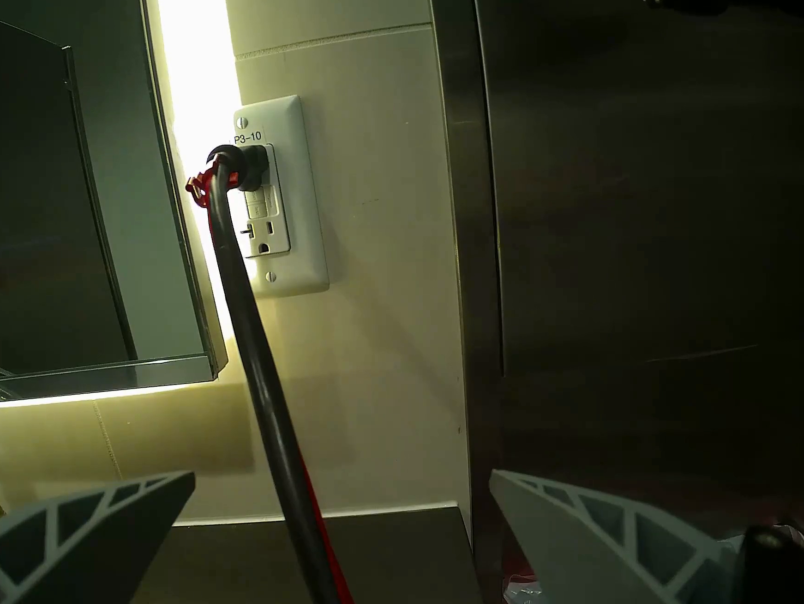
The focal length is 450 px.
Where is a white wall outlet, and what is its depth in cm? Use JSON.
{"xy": [278, 222], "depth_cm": 28.1}
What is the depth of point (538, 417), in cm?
32.0
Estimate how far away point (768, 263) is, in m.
0.27
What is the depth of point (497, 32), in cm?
24.1
